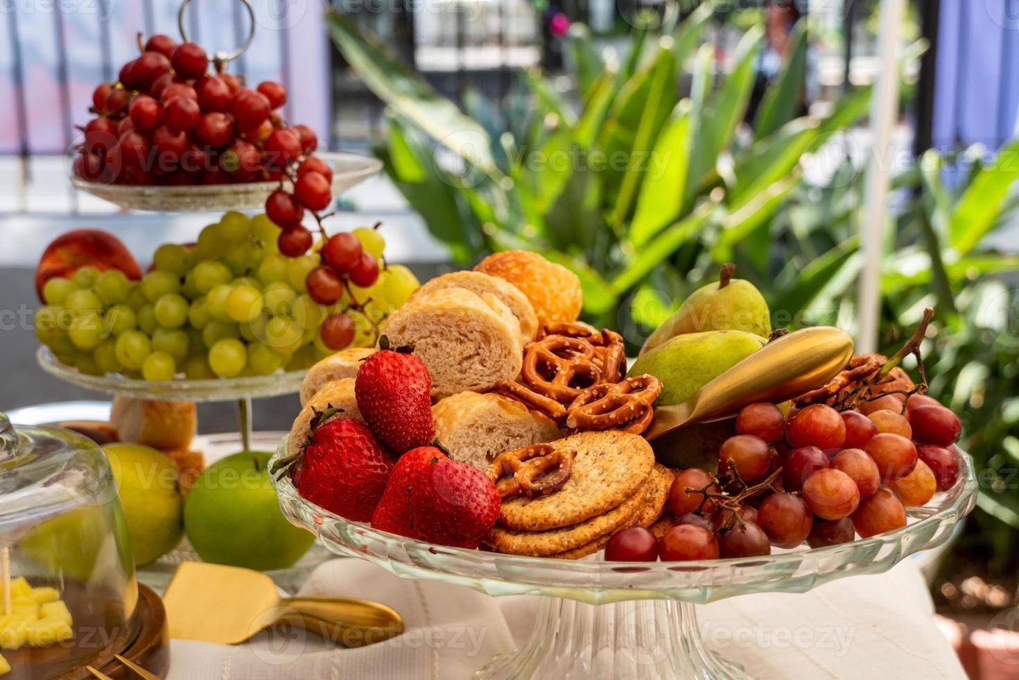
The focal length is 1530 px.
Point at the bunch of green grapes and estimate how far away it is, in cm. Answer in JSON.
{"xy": [213, 310], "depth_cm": 82.3}
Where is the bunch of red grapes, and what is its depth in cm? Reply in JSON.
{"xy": [807, 479], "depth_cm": 62.6}
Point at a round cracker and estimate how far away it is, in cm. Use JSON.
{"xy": [587, 483], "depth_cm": 63.9}
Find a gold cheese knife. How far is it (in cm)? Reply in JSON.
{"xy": [263, 608], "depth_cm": 77.5}
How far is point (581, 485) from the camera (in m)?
0.640
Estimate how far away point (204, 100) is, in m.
0.816
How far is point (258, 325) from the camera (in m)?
0.824
